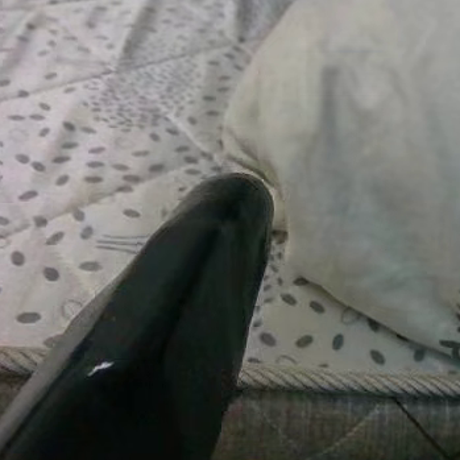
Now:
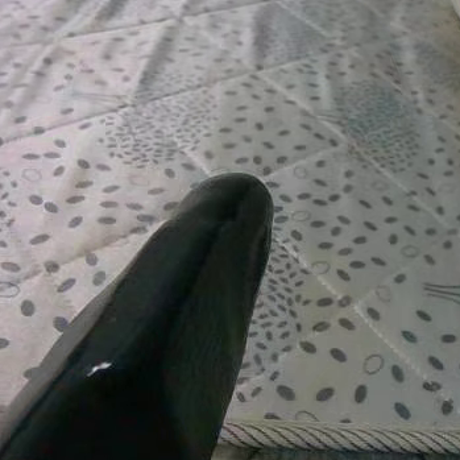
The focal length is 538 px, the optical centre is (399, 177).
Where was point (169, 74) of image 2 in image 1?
[152, 43]
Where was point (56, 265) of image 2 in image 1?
[44, 220]
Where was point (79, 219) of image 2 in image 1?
[66, 177]
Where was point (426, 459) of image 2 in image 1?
[398, 400]
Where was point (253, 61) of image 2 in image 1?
[236, 33]
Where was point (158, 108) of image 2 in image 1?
[142, 76]
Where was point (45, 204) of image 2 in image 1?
[32, 163]
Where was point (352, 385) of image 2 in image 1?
[330, 334]
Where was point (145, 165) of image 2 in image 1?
[130, 129]
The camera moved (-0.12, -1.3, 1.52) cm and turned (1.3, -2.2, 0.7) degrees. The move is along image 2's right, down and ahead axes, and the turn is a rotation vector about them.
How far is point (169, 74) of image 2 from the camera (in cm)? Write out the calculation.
In image 1: (152, 43)
Lens distortion: small
Corrected for the turn = (152, 43) rotated by (-1.3, 2.2, -0.7) degrees = (176, 61)
Parallax in y = 61 - 74 = -13 px
Pixels from centre = 61 - 177 = -116 px
Depth = (focal length * move down - pixels from centre * move ahead) / parallax = (538 * (-1.3) - (-116) * 1.52) / (-13) = (-699.4 - (-176.32)) / (-13) = -523.08 / (-13) = 40.2 cm
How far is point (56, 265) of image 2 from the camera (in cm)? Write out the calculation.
In image 1: (44, 220)
Lens distortion: small
Corrected for the turn = (44, 220) rotated by (-1.3, 2.2, -0.7) degrees = (73, 235)
Parallax in y = 235 - 265 = -30 px
Pixels from centre = 235 - 177 = 58 px
Depth = (focal length * move down - pixels from centre * move ahead) / parallax = (538 * (-1.3) - 58 * 1.52) / (-30) = (-699.4 - 88.16) / (-30) = -787.56 / (-30) = 26.3 cm
